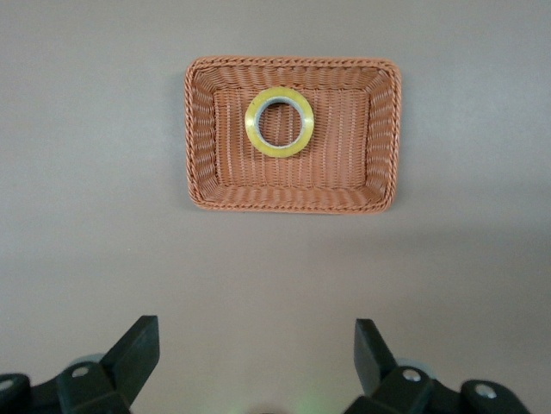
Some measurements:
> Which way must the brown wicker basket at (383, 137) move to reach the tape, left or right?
left
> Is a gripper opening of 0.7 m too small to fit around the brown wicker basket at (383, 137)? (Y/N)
N
